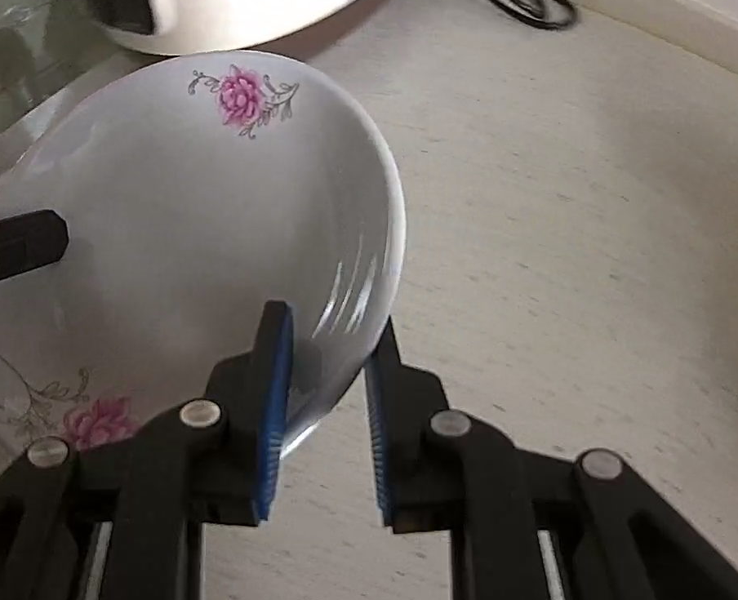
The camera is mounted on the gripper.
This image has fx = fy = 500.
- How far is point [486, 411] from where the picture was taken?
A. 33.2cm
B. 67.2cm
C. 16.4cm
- C.
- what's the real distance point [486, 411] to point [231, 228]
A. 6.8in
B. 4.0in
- B.
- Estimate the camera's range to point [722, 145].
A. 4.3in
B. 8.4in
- B.
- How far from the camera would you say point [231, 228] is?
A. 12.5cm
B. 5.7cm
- A.
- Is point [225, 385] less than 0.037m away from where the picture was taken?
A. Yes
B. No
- B.
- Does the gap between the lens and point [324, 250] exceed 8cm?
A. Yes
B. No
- A.
